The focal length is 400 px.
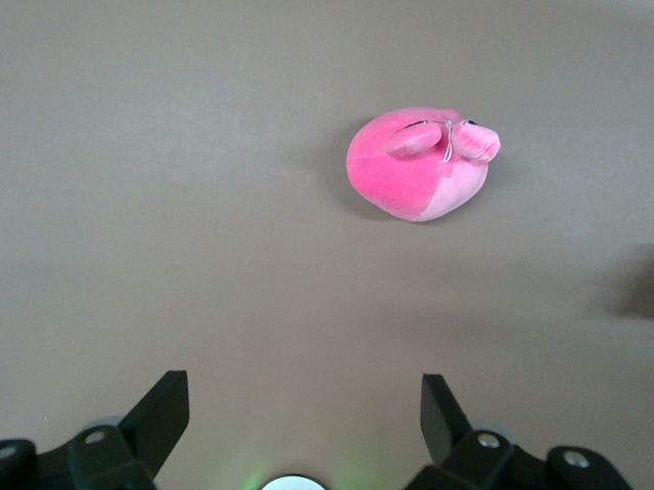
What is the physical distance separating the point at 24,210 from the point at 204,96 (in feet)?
1.167

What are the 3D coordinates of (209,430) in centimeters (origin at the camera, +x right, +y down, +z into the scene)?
(-20.6, 31.2, 67.8)

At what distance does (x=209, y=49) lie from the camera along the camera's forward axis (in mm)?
590

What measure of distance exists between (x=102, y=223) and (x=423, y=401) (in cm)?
63.3

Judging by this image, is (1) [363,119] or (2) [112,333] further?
(2) [112,333]

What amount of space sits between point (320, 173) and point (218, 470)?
54.2 cm

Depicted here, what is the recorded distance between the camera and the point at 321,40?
0.579m

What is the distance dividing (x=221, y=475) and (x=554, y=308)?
626 millimetres

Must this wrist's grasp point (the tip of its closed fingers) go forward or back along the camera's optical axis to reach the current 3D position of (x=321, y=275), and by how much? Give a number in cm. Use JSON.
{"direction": "forward", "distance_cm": 46.6}

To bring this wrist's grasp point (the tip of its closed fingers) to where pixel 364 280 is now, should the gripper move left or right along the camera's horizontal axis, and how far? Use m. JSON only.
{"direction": "right", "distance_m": 0.065}

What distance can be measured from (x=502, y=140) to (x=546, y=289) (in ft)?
0.790

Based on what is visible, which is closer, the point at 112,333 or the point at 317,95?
the point at 317,95

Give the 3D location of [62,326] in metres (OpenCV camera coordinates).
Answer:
(-0.454, 0.131, 0.667)

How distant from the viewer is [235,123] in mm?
604

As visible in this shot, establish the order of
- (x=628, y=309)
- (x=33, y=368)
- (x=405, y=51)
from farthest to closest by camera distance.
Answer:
(x=33, y=368) > (x=628, y=309) > (x=405, y=51)

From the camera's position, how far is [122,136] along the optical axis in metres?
0.616

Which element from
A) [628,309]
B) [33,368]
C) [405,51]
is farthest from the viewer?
[33,368]

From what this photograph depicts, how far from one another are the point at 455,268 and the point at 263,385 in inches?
14.48

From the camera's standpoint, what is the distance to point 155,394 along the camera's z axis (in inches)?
5.19

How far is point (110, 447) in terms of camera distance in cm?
10.6

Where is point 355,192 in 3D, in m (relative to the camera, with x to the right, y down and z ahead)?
(0.039, -0.088, 0.610)

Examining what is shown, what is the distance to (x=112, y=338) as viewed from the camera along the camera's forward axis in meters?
0.665

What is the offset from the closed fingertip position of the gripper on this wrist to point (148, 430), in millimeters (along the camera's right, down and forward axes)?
(-45, -7, -44)

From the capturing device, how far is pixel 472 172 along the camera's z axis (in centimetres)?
48.2

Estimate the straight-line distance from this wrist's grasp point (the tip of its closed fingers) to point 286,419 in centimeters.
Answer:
55.5

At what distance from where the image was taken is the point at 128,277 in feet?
2.127
